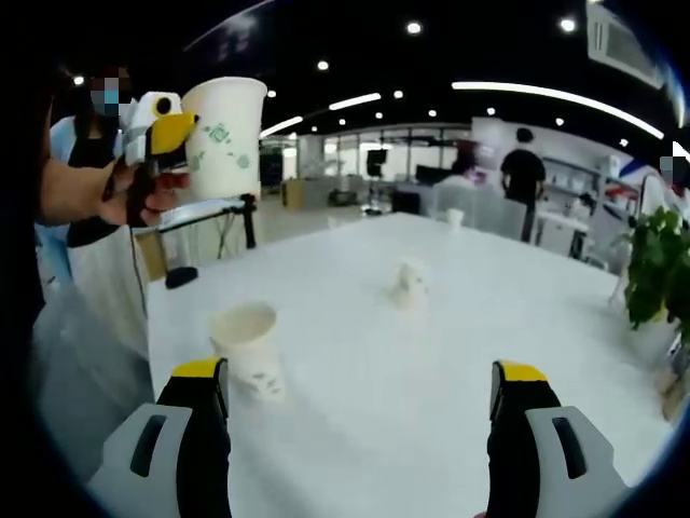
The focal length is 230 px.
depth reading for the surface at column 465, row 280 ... 0.50 m.
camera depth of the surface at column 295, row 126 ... 5.51 m.
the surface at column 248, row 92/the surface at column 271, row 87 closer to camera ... The surface at column 248, row 92.
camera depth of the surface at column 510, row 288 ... 0.46 m.
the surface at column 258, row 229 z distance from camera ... 4.04 m.
